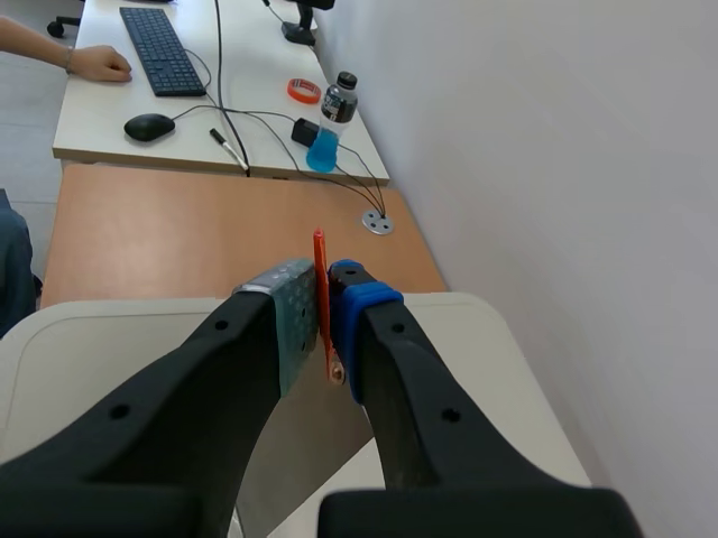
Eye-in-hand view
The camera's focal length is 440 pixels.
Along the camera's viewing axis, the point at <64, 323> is 39 centimeters out.
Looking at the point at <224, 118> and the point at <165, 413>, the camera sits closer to the point at <165, 413>.
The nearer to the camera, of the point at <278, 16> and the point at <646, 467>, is the point at <646, 467>.
